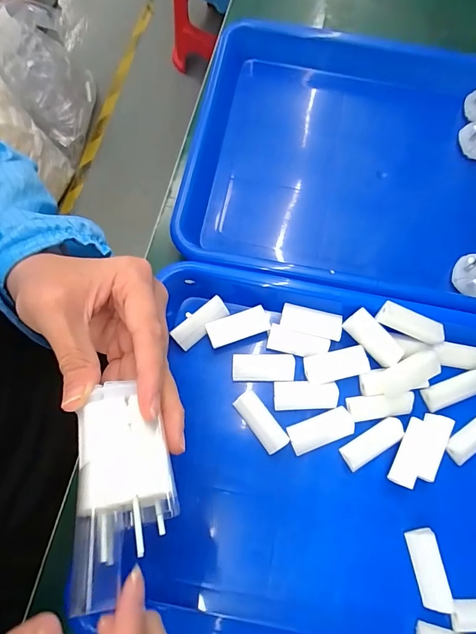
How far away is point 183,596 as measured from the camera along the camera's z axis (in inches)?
9.07

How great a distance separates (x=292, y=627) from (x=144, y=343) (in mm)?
206

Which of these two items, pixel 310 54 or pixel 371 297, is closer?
pixel 371 297

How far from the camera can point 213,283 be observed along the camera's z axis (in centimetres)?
28.6

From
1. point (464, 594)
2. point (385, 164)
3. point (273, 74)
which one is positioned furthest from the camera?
point (273, 74)

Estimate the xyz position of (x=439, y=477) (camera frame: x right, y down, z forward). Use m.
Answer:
(0.144, 0.116, 0.254)

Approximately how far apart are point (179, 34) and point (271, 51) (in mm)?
1108

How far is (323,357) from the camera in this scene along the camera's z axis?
27.2 cm

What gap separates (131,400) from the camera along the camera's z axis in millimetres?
177

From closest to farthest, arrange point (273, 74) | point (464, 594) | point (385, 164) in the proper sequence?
point (464, 594), point (385, 164), point (273, 74)

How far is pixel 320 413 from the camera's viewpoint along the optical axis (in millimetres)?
266

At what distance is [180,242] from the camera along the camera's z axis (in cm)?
29.6

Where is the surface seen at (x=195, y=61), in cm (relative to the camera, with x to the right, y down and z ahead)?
(-13.2, -82.0, 127.7)

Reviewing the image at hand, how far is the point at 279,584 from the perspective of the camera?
9.31 inches

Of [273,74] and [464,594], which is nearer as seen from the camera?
[464,594]

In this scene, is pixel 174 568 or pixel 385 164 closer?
pixel 174 568

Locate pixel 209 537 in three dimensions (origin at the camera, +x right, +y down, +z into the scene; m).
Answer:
(-0.019, 0.153, 0.249)

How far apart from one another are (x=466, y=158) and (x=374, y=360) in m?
0.218

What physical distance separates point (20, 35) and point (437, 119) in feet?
3.536

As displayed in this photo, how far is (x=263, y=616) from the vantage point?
0.229 m

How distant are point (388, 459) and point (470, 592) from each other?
0.321 ft

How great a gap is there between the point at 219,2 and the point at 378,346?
3.677 ft

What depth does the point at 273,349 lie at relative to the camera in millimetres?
283
